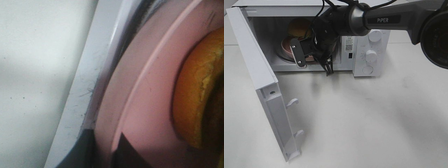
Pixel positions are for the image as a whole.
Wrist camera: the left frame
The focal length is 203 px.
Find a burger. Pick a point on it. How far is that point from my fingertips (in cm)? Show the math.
Where the fingertips would meet: at (100, 143), depth: about 12.0 cm
Burger: at (198, 94), depth: about 11.7 cm
Ahead = object depth - fingertip depth = 11.7 - 12.0 = -0.3 cm
Right of the fingertips: about 5.6 cm
Down from the fingertips: about -2.9 cm
Total distance = sqrt(ahead^2 + right^2 + down^2) = sqrt((-0.3)^2 + 5.6^2 + (-2.9)^2) = 6.3 cm
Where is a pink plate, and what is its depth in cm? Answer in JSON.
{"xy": [149, 102], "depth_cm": 11.5}
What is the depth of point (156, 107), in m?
0.12
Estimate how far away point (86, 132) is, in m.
0.11
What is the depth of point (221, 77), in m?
0.12
